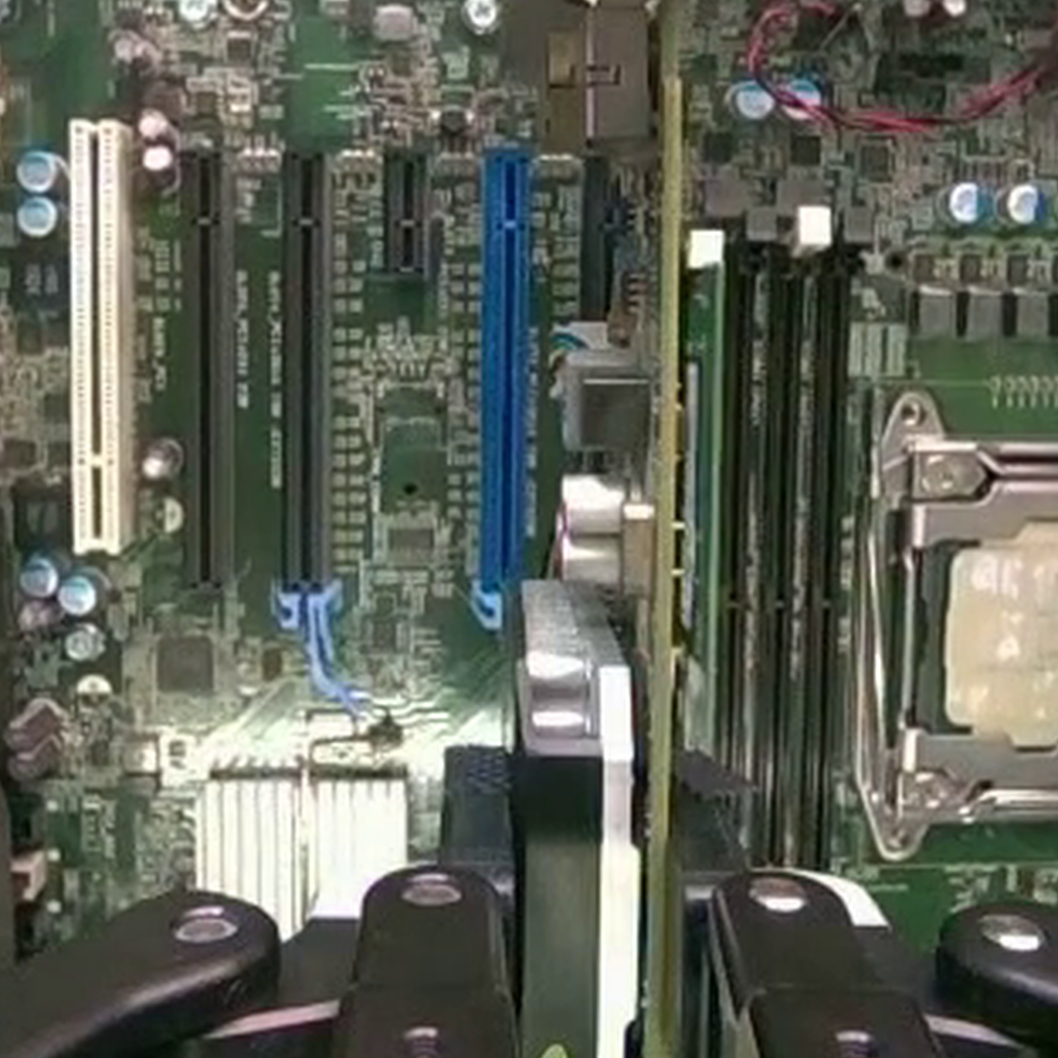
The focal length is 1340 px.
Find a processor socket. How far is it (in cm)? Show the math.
Pixel: (1032, 649)
Opposite edges: (1032, 445), (1032, 818)
Span in pixels = 818 - 445 = 373 px
Actual span: about 8.2 cm
Depth = focal length * actual span / span in pixels = 1340 * 8.2 / 373 = 29.5 cm
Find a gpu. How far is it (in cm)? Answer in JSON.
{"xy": [574, 713], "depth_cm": 12.7}
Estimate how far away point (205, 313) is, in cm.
27.6
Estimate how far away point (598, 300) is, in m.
0.280
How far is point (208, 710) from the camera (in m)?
0.282
